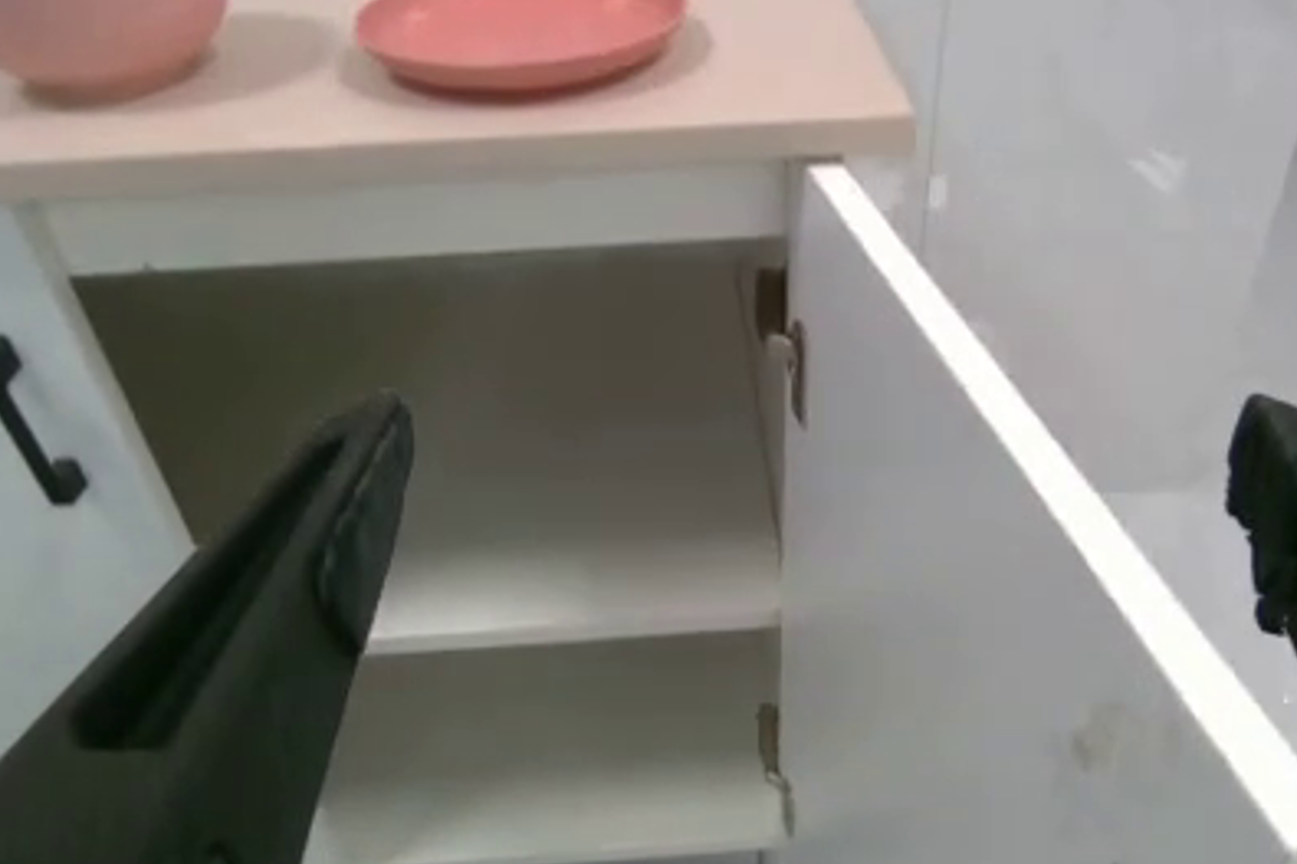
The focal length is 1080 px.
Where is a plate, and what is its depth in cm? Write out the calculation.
Location: (543, 24)
Edge pixels: (364, 46), (684, 10)
Size in pixels = √((684 - 364)² + (46 - 10)²) = 322 px
Physical size ≈ 16.2 cm
Depth = focal length · physical size / size in pixels = 1080 · 16.2 / 322 = 54.3 cm
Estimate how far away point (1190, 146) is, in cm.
117.6
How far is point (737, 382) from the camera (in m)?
0.915
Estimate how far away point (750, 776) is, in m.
0.930
